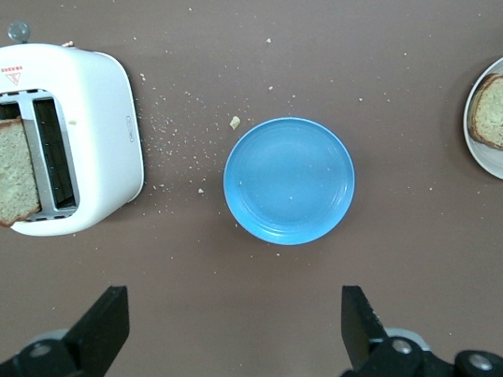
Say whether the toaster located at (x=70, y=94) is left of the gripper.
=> yes
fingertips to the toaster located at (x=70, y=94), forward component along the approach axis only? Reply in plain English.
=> Depth-wise, along the approach, the toaster located at (x=70, y=94) lies in front of the fingers by 9.5 in.
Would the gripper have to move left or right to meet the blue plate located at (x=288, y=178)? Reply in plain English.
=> The lateral correction needed for the blue plate located at (x=288, y=178) is to the right.
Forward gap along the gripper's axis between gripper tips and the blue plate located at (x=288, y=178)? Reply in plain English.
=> Ignoring sideways offset, the blue plate located at (x=288, y=178) is ahead of the fingertips along the gripper's pointing direction by 15.7 in.
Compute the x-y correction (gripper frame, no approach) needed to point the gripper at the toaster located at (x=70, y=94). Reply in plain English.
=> The in-plane displacement from the gripper axis to the toaster located at (x=70, y=94) amounts to 7.8 in to the left and 4.3 in up.
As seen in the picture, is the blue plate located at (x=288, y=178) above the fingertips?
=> Yes.
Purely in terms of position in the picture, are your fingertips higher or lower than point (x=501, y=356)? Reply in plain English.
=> The fingertips are higher in the picture.
